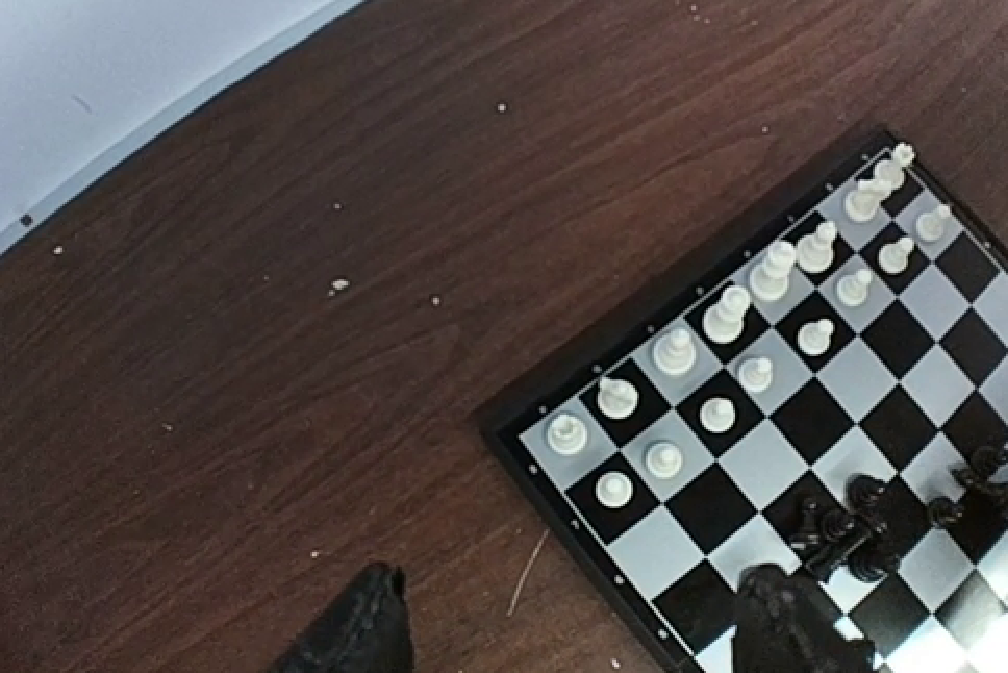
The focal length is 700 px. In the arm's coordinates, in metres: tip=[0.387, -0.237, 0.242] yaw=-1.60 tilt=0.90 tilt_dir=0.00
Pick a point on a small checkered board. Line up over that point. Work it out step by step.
Small checkered board: at (954, 361)
Where the gripper would land: (591, 580)
Error right in the picture ≈ 0.186 m
Error up in the picture ≈ 0.092 m
Picture right, in the arm's axes = (cos(yaw), sin(yaw)) = (cos(-1.60), sin(-1.60)) = (-0.029, -1.000)
Picture up, in the arm's axes = (-sin(yaw), cos(yaw)) = (1.000, -0.029)
Move = error right · picture right + error up · picture up = 0.186 · (-0.029, -1.000) + 0.092 · (1.000, -0.029) = (0.087, -0.189) m
Target = tip + move = (0.387, -0.237) + (0.087, -0.189) = (0.474, -0.426) m
Distance to move = √(0.087² + (-0.189)²) = 0.208 m
Already lined up (within 0.02 m)? 0.208 ≥ 0.02, so no
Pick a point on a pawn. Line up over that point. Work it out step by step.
Pawn: at (894, 257)
Where the gripper would land: (591, 580)
Error right in the picture ≈ 0.158 m
Error up in the picture ≈ 0.149 m
Picture right, in the arm's axes = (cos(yaw), sin(yaw)) = (cos(-1.60), sin(-1.60)) = (-0.029, -1.000)
Picture up, in the arm's axes = (-sin(yaw), cos(yaw)) = (1.000, -0.029)
Move = error right · picture right + error up · picture up = 0.158 · (-0.029, -1.000) + 0.149 · (1.000, -0.029) = (0.144, -0.162) m
Target = tip + move = (0.387, -0.237) + (0.144, -0.162) = (0.531, -0.399) m
Distance to move = √(0.144² + (-0.162)²) = 0.217 m
Already lined up (within 0.02 m)? 0.217 ≥ 0.02, so no
